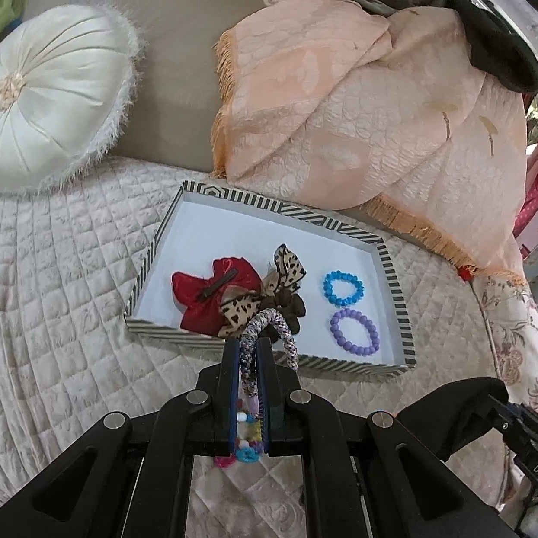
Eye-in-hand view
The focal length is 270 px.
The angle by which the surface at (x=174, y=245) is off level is 3°.
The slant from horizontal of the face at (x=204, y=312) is 6°.
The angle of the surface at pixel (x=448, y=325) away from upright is 90°.
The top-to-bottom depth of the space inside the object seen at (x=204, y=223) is 0.03 m.
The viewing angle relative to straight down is 45°.
